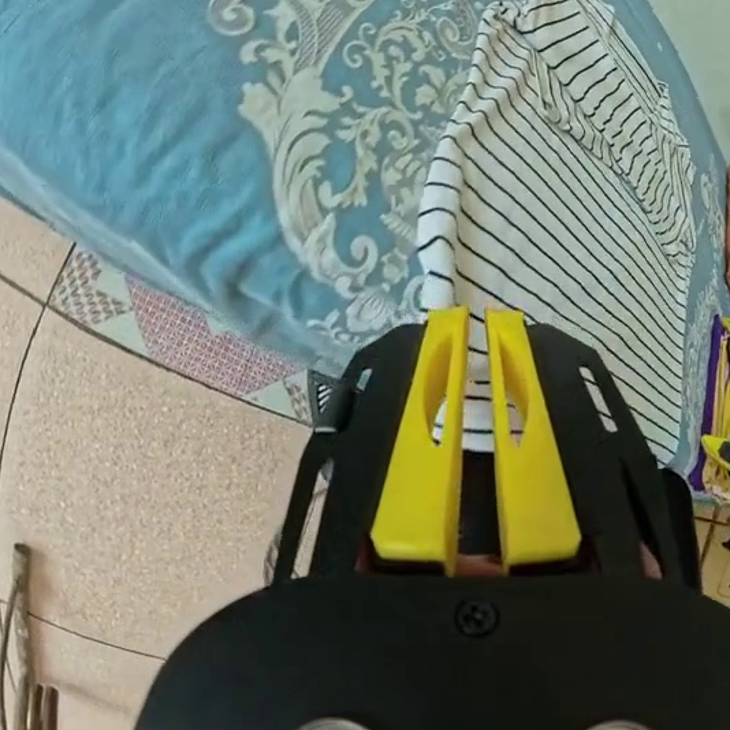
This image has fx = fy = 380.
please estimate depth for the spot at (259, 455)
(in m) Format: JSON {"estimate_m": 1.004}
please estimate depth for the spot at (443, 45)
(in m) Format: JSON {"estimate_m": 0.338}
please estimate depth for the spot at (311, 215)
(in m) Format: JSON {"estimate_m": 0.288}
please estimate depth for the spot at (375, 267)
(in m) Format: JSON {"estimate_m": 0.317}
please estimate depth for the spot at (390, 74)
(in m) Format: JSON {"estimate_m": 0.314}
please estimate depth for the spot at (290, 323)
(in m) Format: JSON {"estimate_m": 0.381}
